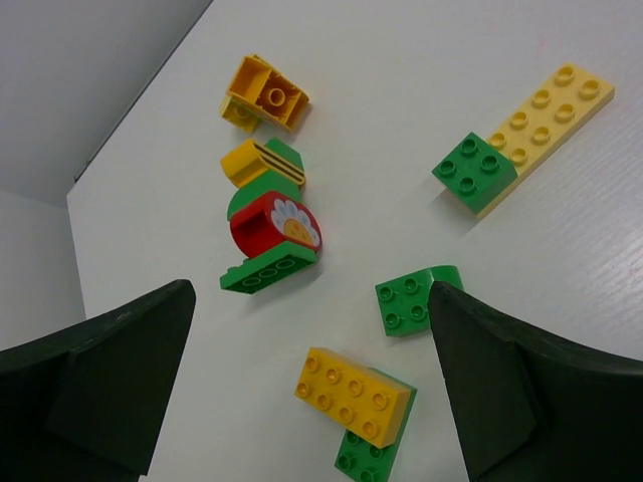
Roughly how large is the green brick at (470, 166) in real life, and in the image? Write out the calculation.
Physical size ≈ 3.5 cm
Opposite edges: (453, 149), (498, 194)
Apparent size = √((498 − 453)² + (194 − 149)²) = 64 px
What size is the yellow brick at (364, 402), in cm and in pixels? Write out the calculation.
Physical size ≈ 6.5 cm
Opposite edges: (302, 371), (401, 421)
Apparent size = √((401 − 302)² + (421 − 371)²) = 111 px
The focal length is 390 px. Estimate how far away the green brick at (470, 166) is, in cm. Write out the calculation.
Distance = focal length × physical size ÷ apparent size = 390 × 3.5 ÷ 64 = 21.3 cm
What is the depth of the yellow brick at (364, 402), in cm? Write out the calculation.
Distance = focal length × physical size ÷ apparent size = 390 × 6.5 ÷ 111 = 22.8 cm
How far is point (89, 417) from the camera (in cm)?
8.6
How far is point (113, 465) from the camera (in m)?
0.096
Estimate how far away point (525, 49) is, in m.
0.242
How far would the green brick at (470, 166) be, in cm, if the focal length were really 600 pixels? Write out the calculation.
Distance = focal length × physical size ÷ apparent size = 600 × 3.5 ÷ 64 = 32.8 cm
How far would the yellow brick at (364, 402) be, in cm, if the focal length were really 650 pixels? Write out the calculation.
Distance = focal length × physical size ÷ apparent size = 650 × 6.5 ÷ 111 = 38.1 cm
